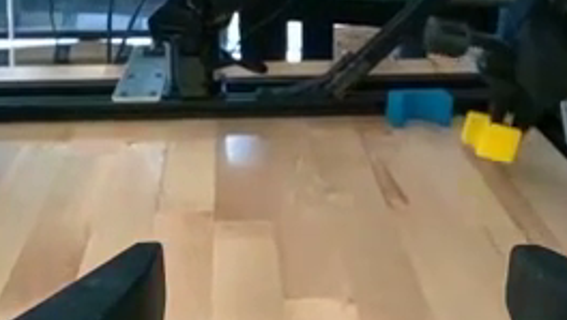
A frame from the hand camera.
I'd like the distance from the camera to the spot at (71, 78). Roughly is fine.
0.78 m
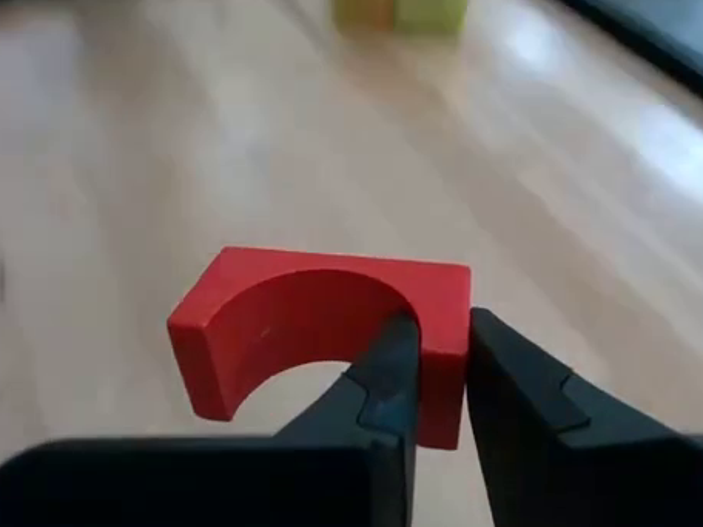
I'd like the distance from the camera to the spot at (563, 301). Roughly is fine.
0.26 m
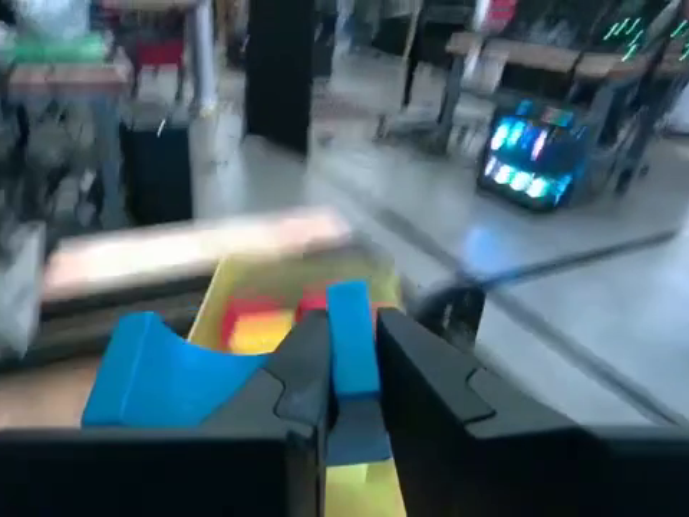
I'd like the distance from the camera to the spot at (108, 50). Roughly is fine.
1.62 m
